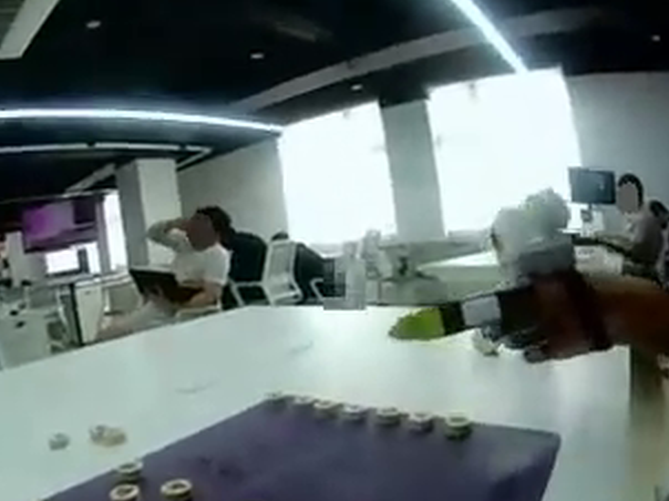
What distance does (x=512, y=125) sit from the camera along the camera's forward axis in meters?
4.74

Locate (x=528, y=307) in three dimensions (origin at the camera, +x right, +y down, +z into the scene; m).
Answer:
(0.175, 0.042, 0.393)

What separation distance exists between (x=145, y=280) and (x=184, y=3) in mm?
1970

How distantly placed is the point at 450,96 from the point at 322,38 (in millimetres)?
1768

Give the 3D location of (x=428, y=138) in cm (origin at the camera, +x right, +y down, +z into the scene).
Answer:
(110.3, -129.4, 521.2)

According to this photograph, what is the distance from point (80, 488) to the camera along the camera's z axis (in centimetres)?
34.1

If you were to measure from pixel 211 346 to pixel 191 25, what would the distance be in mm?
3068

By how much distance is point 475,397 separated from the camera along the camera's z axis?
1.742 feet

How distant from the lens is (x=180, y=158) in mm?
6457

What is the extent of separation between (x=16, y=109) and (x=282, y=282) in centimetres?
293.6

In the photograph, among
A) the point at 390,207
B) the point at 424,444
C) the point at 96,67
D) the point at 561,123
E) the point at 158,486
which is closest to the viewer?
the point at 158,486

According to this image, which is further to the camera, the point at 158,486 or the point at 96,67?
the point at 96,67

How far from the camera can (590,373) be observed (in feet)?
1.89

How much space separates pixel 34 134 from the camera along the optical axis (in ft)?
14.47

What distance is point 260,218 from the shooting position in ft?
21.02

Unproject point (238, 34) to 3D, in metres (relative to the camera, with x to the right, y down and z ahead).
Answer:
(-0.689, -1.818, 3.541)

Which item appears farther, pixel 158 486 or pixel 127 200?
pixel 127 200

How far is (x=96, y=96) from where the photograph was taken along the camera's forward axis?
3.93 m

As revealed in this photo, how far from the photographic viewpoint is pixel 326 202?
5.93m

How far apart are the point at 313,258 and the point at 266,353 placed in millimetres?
3751

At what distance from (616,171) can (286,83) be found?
360.0 cm

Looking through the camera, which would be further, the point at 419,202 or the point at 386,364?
the point at 419,202

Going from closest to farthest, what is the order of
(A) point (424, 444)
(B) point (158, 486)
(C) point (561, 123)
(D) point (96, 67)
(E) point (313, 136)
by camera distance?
(B) point (158, 486) < (A) point (424, 444) < (D) point (96, 67) < (C) point (561, 123) < (E) point (313, 136)
